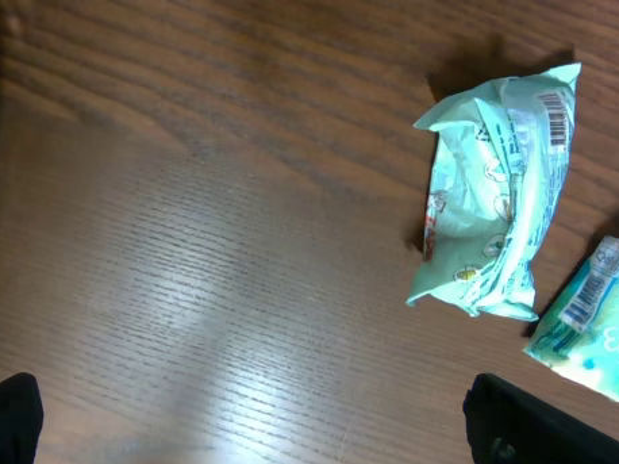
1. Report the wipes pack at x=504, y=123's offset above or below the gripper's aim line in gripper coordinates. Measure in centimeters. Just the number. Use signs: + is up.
3.7
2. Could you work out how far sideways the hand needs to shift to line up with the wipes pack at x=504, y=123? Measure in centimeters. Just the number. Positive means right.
10.7
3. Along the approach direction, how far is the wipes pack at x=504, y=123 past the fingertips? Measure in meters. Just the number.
0.115
